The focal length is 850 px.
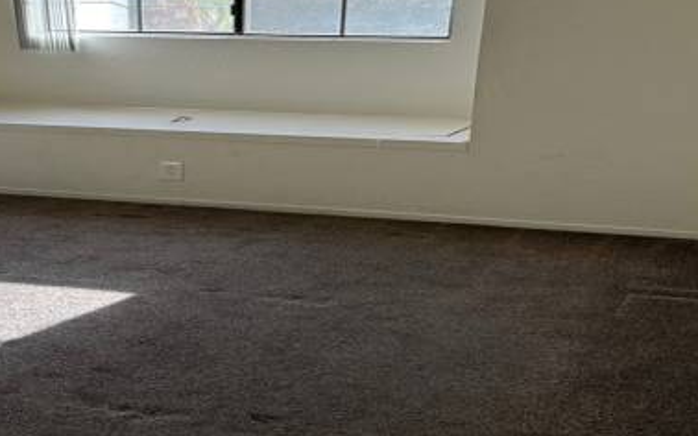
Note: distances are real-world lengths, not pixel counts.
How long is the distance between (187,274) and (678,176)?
229 cm

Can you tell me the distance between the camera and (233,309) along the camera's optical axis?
3.20 m

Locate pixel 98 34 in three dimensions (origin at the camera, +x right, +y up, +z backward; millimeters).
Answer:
(-1541, 1135, -5048)

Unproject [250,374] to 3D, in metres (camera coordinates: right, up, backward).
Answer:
(-0.32, -0.49, -2.72)

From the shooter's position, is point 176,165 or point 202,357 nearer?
point 202,357

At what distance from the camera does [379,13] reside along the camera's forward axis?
485cm

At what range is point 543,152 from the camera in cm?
425

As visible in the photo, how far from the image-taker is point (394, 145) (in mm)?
4275

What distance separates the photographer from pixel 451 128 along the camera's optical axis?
15.1ft

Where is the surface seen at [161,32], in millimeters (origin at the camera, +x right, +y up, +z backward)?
(-1141, 1136, -5055)

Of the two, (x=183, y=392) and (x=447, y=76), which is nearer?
(x=183, y=392)

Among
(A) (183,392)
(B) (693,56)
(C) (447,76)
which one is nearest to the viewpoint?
(A) (183,392)

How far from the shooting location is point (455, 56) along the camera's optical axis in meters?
4.79

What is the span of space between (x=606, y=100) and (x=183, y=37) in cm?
237

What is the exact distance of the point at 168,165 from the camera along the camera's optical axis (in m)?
4.44

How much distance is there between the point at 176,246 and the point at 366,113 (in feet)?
5.23

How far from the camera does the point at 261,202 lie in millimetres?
4466

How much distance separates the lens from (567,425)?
2564 mm

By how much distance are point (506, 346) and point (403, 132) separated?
1.68 meters

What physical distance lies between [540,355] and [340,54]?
2431 millimetres

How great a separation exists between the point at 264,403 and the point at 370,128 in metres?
2.28

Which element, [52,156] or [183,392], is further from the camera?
[52,156]

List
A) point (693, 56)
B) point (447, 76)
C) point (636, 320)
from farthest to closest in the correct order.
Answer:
point (447, 76) > point (693, 56) > point (636, 320)
